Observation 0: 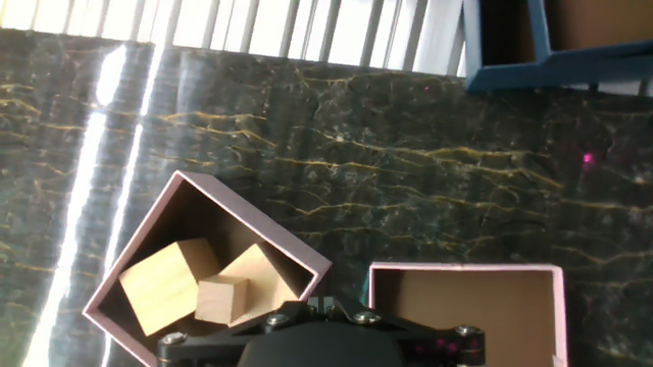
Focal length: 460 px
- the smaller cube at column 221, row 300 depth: 13.8 inches.
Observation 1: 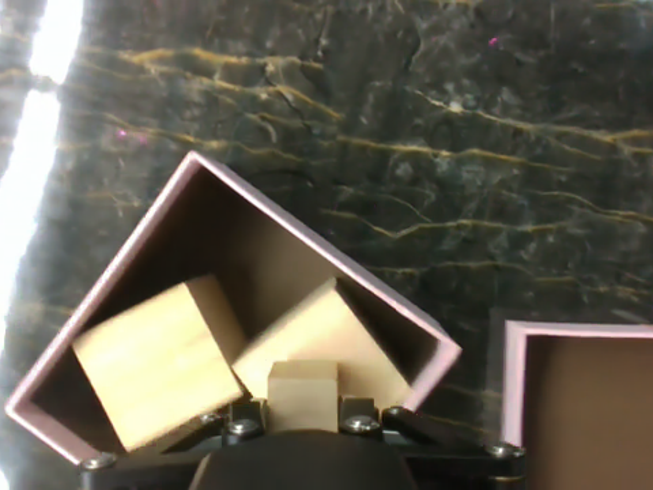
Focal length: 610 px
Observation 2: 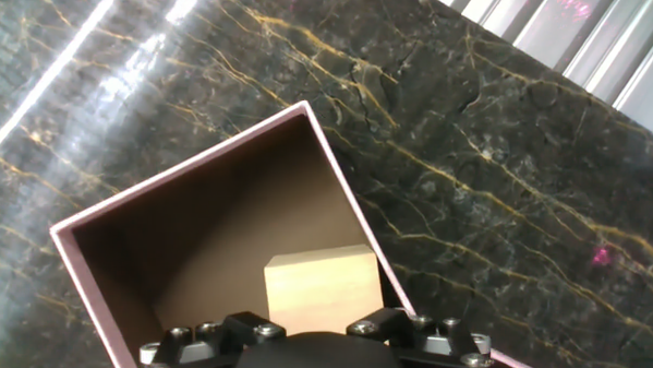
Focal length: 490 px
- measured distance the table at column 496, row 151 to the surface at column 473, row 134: 0.7 inches.
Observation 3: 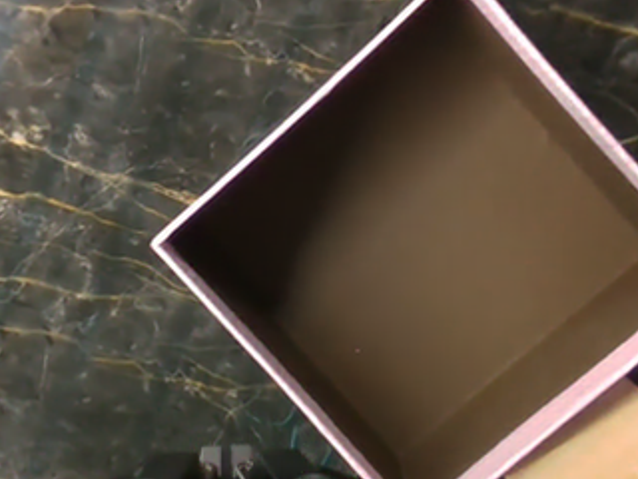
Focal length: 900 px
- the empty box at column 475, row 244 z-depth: 15.3 inches.
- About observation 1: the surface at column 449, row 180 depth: 13.2 inches.
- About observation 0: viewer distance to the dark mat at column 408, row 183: 16.7 inches.
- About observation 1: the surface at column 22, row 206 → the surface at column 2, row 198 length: 0.5 inches.
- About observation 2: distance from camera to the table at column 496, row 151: 12.7 inches.
